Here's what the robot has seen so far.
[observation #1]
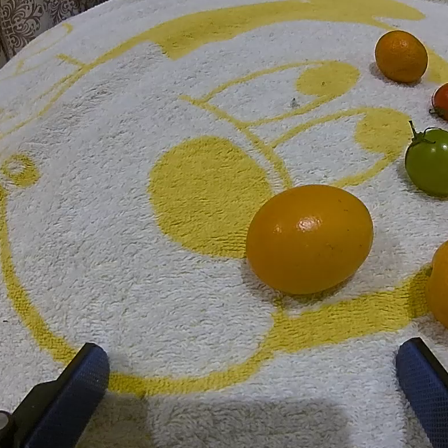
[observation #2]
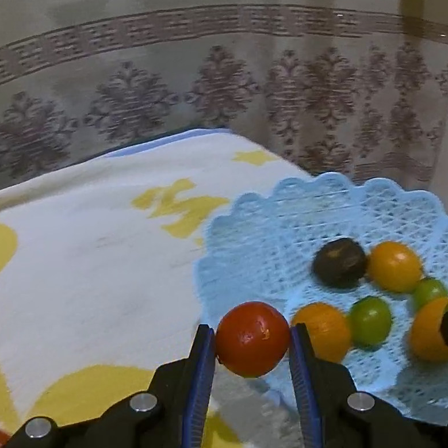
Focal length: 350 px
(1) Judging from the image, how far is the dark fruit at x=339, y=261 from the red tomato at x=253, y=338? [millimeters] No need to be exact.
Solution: 146
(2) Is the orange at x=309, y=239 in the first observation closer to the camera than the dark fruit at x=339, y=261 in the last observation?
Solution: yes
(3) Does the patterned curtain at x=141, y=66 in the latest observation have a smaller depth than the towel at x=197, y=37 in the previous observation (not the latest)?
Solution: no
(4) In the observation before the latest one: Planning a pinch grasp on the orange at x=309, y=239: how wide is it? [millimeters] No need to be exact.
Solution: 42
